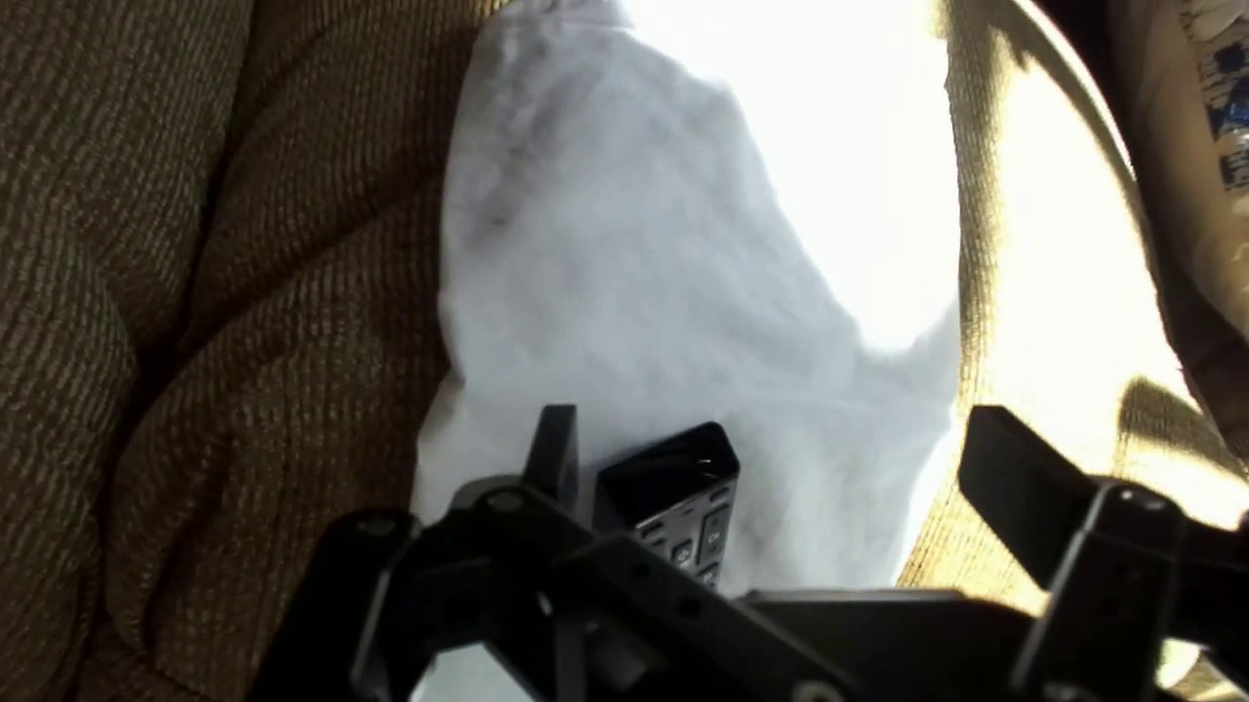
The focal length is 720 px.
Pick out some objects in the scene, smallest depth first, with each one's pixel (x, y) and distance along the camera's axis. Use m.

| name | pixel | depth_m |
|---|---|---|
| black remote control | [676, 495] | 0.194 |
| white cloth | [663, 218] | 0.217 |

